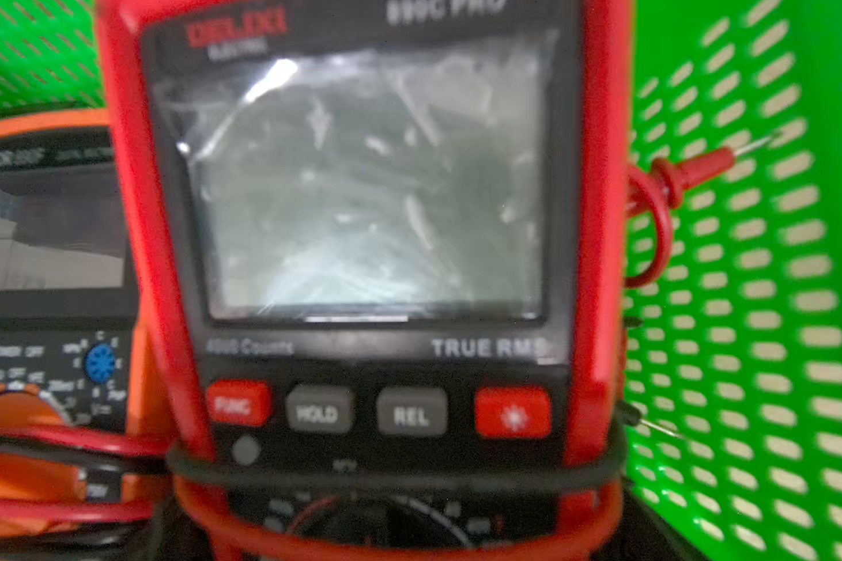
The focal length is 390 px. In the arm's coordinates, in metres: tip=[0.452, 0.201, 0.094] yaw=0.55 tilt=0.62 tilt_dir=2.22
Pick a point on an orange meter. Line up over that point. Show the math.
Orange meter: at (28, 279)
Where the gripper would land: (409, 508)
Gap right in the image ≈ -0.102 m
Gap up in the image ≈ 0.052 m
Image right, in the arm's axes = (cos(yaw), sin(yaw)) = (cos(0.55), sin(0.55)) = (0.853, 0.523)
Image up, in the arm's axes = (-sin(yaw), cos(yaw)) = (-0.523, 0.853)
Move = gap right · image right + gap up · image up = -0.102 · (0.853, 0.523) + 0.052 · (-0.523, 0.853) = (-0.114, -0.009) m
Target = tip + move = (0.452, 0.201) + (-0.114, -0.009) = (0.338, 0.192) m
Distance to move = √((-0.114)² + (-0.009)²) = 0.114 m
Already lined up (within 0.02 m)? 0.114 ≥ 0.02, so no
